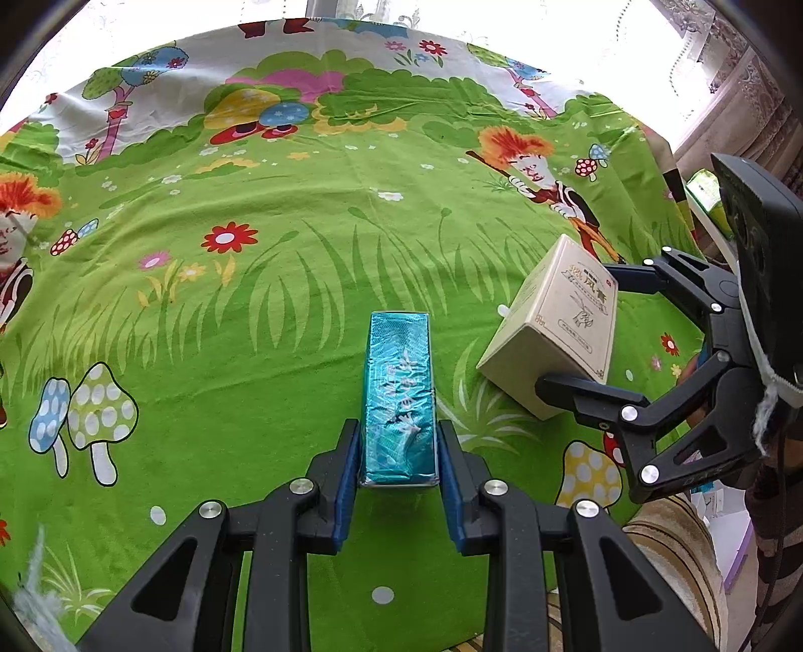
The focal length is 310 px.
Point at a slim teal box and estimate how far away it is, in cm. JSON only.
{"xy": [399, 396], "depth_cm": 10.7}
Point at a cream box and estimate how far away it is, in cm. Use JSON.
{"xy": [557, 326], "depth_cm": 12.5}
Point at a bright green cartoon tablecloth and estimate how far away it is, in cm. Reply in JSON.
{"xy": [311, 261], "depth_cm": 18.0}
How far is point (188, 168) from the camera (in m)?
0.208
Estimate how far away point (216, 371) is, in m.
0.138
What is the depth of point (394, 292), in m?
0.179
